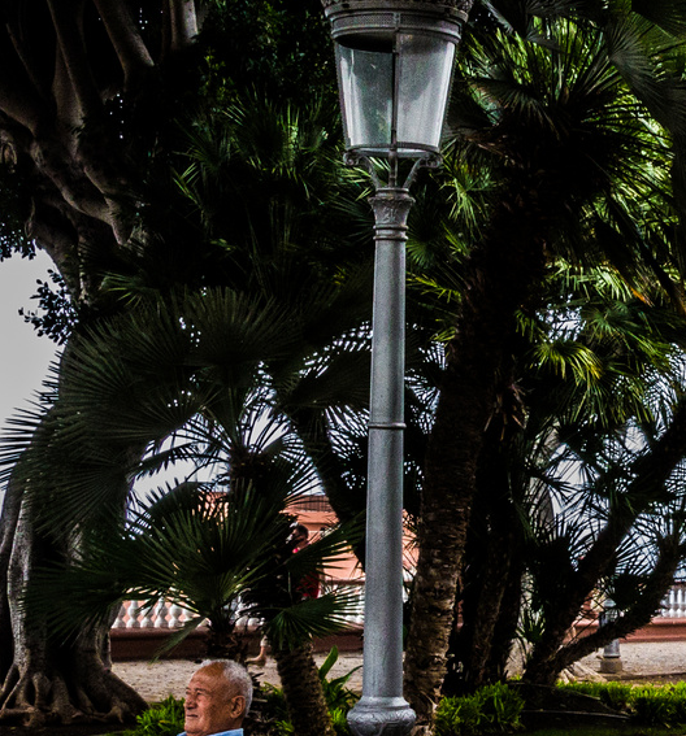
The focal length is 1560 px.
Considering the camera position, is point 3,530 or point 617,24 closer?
point 617,24

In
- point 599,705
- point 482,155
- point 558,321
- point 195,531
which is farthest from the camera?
point 599,705

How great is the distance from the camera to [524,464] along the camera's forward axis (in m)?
14.9

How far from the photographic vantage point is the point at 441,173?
40.5ft

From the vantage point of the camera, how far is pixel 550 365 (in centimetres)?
1418

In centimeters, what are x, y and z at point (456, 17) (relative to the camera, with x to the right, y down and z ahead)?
(48, -149, 684)

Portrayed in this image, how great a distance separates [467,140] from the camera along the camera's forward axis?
10296mm

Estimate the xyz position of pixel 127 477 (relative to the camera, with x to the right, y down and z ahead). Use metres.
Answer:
(-1.22, 0.62, 8.77)

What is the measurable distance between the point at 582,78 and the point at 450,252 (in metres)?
3.30

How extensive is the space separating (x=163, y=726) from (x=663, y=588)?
5.48 metres

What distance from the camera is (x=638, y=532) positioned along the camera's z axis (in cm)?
1557

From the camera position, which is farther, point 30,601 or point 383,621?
point 30,601

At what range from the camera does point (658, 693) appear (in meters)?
16.7

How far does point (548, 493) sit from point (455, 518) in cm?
564

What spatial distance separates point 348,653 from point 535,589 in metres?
14.7

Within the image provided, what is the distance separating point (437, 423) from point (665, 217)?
213 centimetres

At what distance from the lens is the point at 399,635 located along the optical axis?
6382mm

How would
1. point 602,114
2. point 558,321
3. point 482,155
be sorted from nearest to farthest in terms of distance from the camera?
point 602,114
point 482,155
point 558,321

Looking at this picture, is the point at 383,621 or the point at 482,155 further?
the point at 482,155

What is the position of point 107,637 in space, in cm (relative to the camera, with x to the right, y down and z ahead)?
(-253, 290, 1647)

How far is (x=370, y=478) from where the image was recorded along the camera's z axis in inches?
254

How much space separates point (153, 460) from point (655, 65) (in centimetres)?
352

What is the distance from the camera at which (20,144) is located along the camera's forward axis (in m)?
18.4
